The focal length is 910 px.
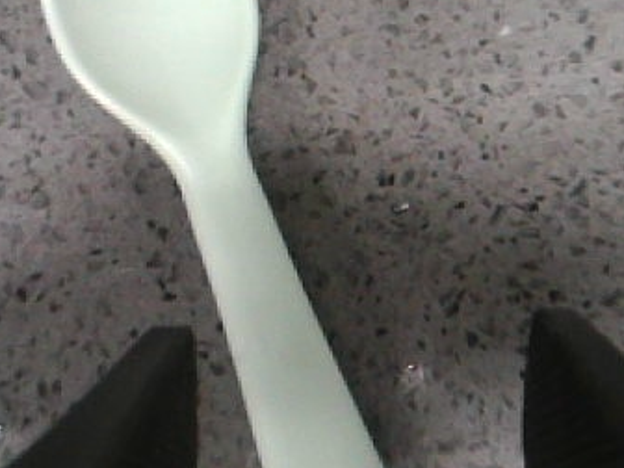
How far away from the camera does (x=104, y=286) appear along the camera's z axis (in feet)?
0.479

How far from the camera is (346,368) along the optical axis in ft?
0.508

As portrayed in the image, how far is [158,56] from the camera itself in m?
0.142

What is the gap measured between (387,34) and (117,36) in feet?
0.142

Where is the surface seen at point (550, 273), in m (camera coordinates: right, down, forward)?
(0.041, 0.007, 0.157)

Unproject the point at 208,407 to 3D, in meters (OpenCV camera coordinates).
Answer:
(-0.016, 0.027, 0.149)

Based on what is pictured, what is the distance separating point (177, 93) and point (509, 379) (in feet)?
0.238

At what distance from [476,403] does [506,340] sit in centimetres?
1.2

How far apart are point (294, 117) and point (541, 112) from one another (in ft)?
0.140

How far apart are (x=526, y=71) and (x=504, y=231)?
2.8cm

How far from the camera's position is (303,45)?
0.147 meters

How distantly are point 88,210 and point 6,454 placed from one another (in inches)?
1.51

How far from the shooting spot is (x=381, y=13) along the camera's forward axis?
0.149m

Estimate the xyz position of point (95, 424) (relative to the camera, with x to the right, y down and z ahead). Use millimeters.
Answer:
(-21, 18, 92)

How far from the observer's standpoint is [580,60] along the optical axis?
0.505 ft

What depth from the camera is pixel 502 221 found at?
0.155m

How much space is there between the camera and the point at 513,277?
0.511 feet

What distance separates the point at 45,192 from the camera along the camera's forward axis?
0.144 metres
